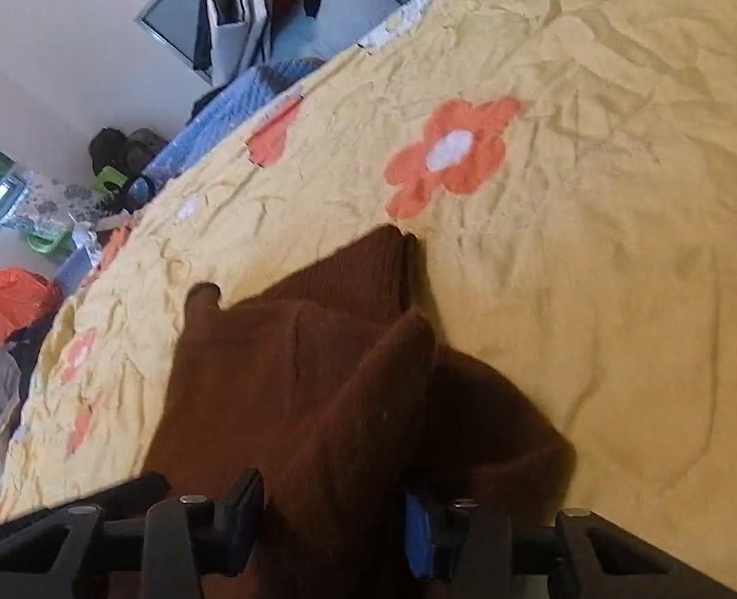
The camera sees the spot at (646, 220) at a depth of 170 mm.
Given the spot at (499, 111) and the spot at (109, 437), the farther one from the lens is the spot at (109, 437).
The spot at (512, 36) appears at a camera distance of 322 mm.
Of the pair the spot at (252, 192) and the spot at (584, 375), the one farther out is the spot at (252, 192).
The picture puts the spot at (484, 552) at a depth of 74 mm.
